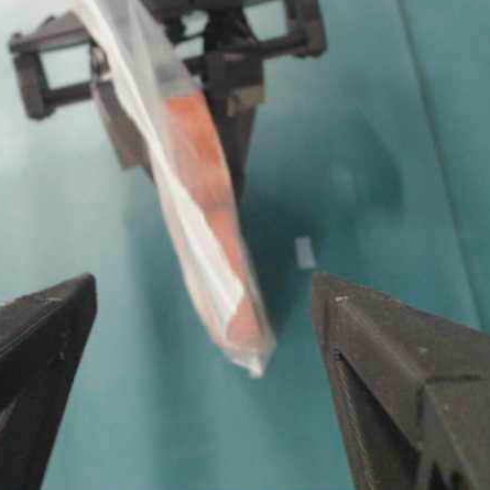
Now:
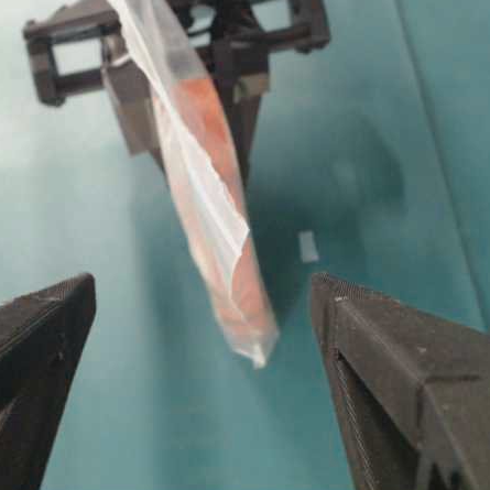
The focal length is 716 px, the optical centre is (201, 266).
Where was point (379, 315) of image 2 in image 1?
on the gripper
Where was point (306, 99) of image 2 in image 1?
[303, 98]
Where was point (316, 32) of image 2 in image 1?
[313, 41]
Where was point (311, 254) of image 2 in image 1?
[308, 261]
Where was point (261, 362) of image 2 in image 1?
[259, 369]
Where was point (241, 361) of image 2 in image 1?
[239, 368]
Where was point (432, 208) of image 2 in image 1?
[430, 211]
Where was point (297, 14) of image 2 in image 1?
[294, 20]
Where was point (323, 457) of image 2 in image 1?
[321, 464]
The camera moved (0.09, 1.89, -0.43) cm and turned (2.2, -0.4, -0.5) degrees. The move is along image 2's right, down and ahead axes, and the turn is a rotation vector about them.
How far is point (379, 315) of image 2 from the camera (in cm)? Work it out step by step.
Same point in image 1: it moves with the camera, so can't triangulate
Estimated depth: about 11.6 cm
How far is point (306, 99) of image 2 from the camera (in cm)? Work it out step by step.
Same point in image 1: (303, 98)
Lens distortion: small
With the camera's turn undone = (303, 98) rotated by (-2.2, 0.4, 0.5) degrees = (309, 128)
Disparity in y = 128 - 99 = 29 px
Pixels from centre = 128 - 266 = -138 px
Depth = (focal length * move down - pixels from centre * move ahead) / disparity = (716 * 1.89 - (-138) * (-0.43)) / 29 = (1353.24 - 59.34) / 29 = 1293.9 / 29 = 44.6 cm
